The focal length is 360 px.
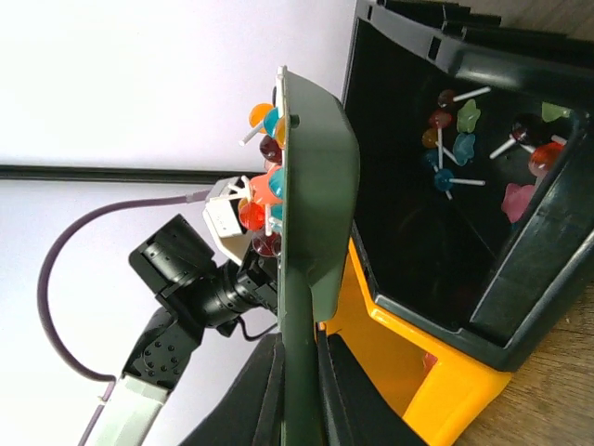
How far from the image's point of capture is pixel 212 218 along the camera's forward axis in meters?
0.328

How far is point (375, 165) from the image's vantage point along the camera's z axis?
0.917ft

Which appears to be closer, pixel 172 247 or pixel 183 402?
pixel 172 247

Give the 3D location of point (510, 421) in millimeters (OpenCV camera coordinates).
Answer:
(117, 108, 194)

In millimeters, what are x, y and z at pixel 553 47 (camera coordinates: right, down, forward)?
(86, -58, 120)

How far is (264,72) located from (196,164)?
394 millimetres

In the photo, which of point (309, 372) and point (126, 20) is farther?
point (126, 20)

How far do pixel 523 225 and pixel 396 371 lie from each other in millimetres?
182

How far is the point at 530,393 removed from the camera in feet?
0.595

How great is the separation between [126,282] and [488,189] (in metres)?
0.829

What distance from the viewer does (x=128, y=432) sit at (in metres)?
0.383

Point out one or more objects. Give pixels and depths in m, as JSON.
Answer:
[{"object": "green slotted scoop", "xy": [316, 205], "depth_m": 0.111}]

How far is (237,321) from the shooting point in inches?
16.16

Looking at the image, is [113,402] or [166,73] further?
[166,73]

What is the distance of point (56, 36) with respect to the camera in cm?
43.8

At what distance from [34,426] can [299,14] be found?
3.069 feet

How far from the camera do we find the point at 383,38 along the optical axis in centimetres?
23.0

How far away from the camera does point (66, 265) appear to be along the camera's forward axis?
83.6 centimetres
